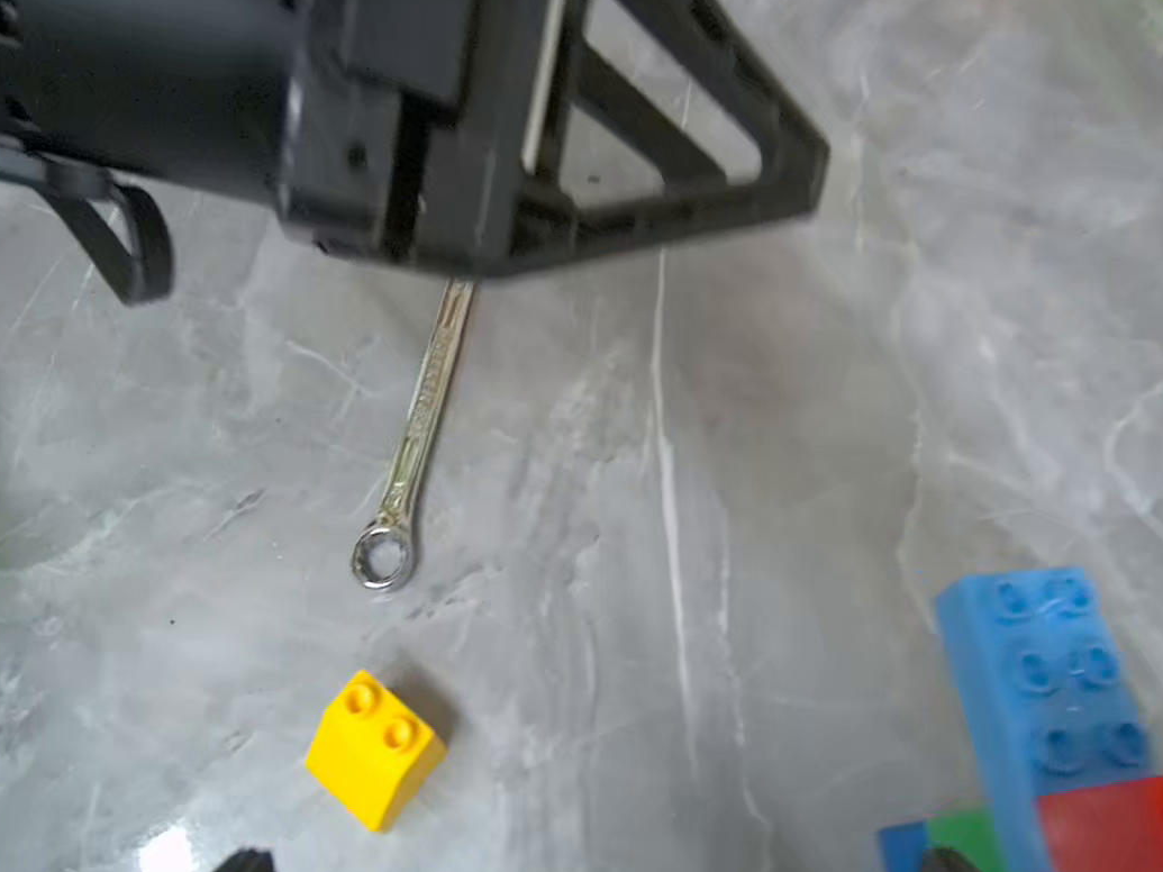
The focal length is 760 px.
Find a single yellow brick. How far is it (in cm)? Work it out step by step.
Location: (375, 748)
Opposite edges: (334, 797), (409, 707)
Span in the image = sqrt((409 - 334)^2 + (797 - 707)^2) = 117 px
Real span ≈ 3.8 cm
Depth = focal length * real span / span in the image = 760 * 3.8 / 117 = 24.7 cm
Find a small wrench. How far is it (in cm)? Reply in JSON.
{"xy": [414, 444], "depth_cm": 30.4}
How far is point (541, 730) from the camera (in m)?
0.26
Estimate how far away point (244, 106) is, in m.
0.11
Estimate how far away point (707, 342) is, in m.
0.34
